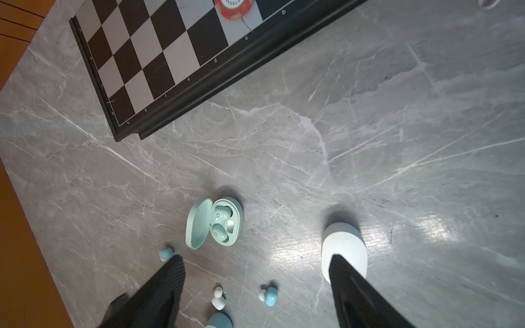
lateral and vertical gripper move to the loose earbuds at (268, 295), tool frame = 2 cm right, then 16 cm down
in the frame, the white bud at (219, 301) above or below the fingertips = below
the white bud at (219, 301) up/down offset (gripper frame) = 20 cm down
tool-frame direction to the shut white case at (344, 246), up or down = down
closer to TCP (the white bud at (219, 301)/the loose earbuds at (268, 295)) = the loose earbuds
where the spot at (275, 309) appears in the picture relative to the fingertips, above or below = below
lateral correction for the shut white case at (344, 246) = 8 cm right
